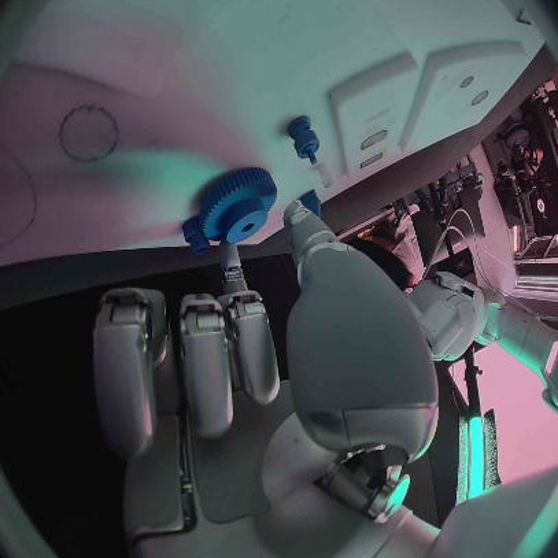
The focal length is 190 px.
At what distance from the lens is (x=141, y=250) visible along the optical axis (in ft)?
0.487

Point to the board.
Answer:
(231, 59)

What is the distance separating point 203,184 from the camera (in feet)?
0.342

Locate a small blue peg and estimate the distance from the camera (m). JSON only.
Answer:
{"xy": [300, 133], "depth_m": 0.088}

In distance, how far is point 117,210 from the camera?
3.09 inches

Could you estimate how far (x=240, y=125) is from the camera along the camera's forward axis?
0.076 m

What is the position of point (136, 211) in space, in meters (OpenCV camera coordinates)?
(-0.087, -0.033, 0.090)

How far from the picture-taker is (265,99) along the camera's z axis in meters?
0.068

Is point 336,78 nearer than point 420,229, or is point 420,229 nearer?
point 336,78

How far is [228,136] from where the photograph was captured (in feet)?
0.260

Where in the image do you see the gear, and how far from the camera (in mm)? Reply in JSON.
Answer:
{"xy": [240, 203], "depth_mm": 118}

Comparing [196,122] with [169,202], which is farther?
[169,202]

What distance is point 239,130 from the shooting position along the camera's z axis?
7.9 centimetres

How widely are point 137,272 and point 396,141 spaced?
0.984ft

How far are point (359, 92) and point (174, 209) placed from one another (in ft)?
0.408

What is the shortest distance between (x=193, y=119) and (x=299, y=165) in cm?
9.0

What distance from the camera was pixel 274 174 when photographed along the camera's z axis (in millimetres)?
133

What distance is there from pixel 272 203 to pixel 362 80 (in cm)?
9.4

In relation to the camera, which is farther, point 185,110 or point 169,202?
point 169,202

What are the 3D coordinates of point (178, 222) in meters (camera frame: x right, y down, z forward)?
(-0.077, -0.035, 0.128)
